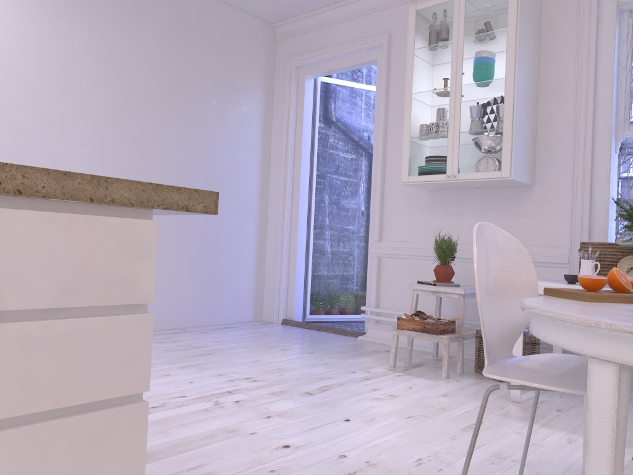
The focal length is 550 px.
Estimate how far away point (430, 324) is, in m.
3.400
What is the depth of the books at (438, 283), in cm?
368.7
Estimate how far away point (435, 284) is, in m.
3.680
